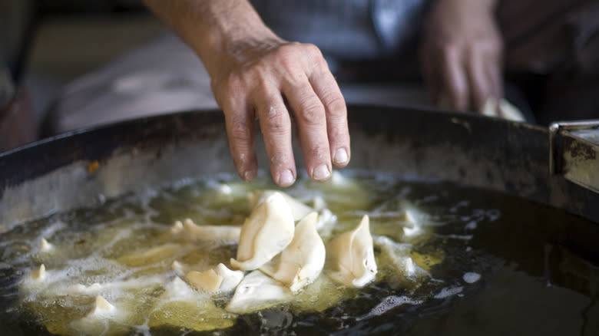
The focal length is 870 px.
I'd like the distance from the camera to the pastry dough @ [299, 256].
71.7 cm.

